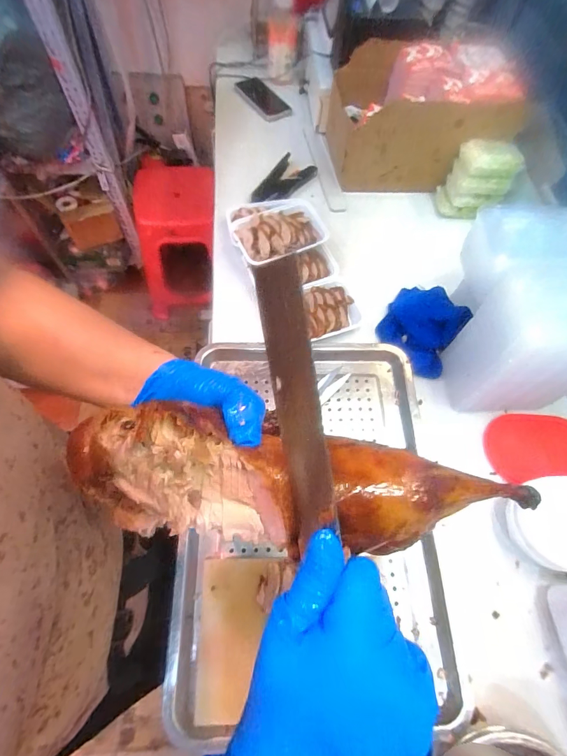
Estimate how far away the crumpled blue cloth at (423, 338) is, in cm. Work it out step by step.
Edges: (453, 302), (413, 373)
True span ≈ 13.9 cm
Span in the image = √((453 − 413)² + (373 − 302)²) = 81 px
Focal length ≈ 370 px
Distance = focal length × true span / span in the image = 370 × 13.9 / 81 = 63.5 cm
